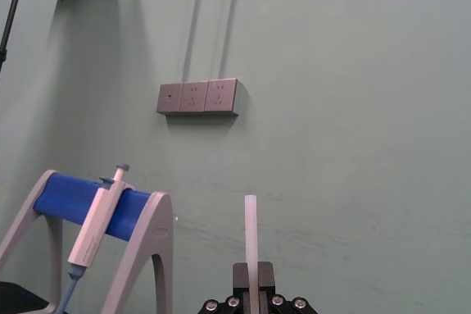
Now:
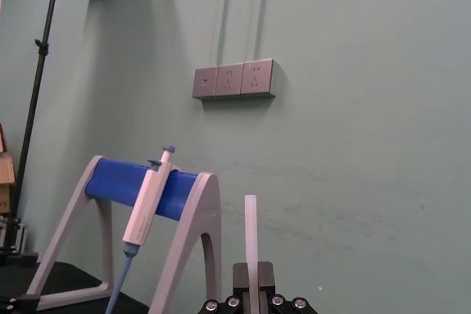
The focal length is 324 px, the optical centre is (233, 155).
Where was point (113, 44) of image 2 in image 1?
[78, 54]
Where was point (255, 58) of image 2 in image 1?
[219, 77]
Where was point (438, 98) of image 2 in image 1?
[389, 125]
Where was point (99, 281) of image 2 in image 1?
[46, 303]
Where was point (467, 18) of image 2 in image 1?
[414, 52]
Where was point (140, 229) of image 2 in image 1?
[87, 250]
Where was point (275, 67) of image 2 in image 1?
[239, 87]
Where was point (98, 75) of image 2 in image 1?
[61, 84]
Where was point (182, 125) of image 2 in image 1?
[145, 140]
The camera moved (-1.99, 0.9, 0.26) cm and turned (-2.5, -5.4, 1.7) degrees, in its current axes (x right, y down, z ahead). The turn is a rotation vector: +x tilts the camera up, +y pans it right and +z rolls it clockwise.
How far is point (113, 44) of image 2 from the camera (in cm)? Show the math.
Same point in image 1: (78, 54)
Lens distortion: small
Without the rotation = (78, 54) rotated by (2.5, 5.4, -1.7) degrees = (109, 47)
Parallax in x = 109 − 113 = -4 px, too small to triangulate
Depth by eye ≈ 129.4 cm
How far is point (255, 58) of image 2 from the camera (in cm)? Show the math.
Same point in image 1: (219, 77)
Lens distortion: small
Without the rotation = (219, 77) rotated by (2.5, 5.4, -1.7) degrees = (247, 62)
Parallax in x = 247 − 255 = -8 px, too small to triangulate
Depth by eye ≈ 86.4 cm
